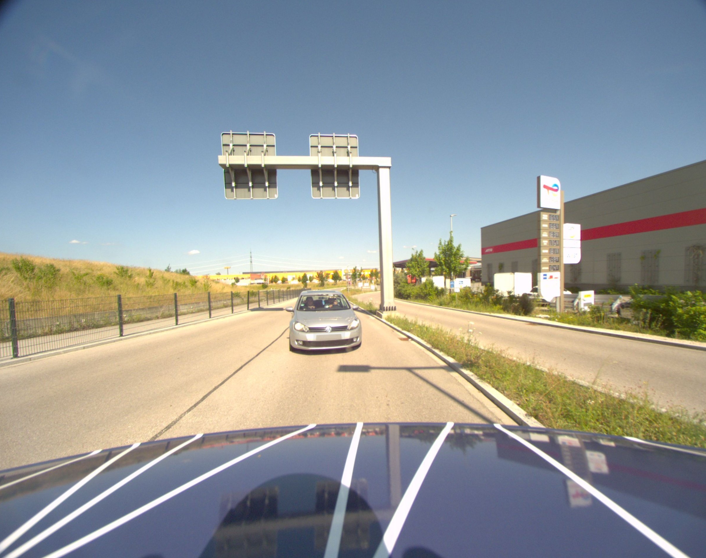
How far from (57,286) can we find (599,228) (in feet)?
137

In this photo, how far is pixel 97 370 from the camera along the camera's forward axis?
575cm

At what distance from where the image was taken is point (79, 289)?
61.0 feet

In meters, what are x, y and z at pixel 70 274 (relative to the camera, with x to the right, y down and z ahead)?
(-20.81, -0.32, 20.46)

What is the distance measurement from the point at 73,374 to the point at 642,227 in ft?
106

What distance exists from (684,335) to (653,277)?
18.1 m

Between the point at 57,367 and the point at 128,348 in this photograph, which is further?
the point at 128,348

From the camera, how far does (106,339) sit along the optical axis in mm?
9807

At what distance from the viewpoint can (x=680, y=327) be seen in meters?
7.47

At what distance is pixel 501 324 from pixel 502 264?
94.4ft

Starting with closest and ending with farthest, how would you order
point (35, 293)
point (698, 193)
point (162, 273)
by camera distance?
point (35, 293) < point (698, 193) < point (162, 273)

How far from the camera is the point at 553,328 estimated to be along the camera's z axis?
8.98 metres

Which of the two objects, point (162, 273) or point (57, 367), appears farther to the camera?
point (162, 273)

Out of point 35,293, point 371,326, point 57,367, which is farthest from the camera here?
point 35,293

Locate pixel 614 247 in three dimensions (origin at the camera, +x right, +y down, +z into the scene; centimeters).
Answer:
(2221, -267, 2202)

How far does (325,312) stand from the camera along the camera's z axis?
7.89 meters

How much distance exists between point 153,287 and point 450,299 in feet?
88.5

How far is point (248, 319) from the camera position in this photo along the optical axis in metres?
14.3

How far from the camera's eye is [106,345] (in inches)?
317

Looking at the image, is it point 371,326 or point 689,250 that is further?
point 689,250

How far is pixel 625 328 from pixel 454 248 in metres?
12.7

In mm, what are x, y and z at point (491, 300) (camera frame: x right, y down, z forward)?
(8120, 1278, 15226)

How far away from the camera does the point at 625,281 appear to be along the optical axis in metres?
21.3
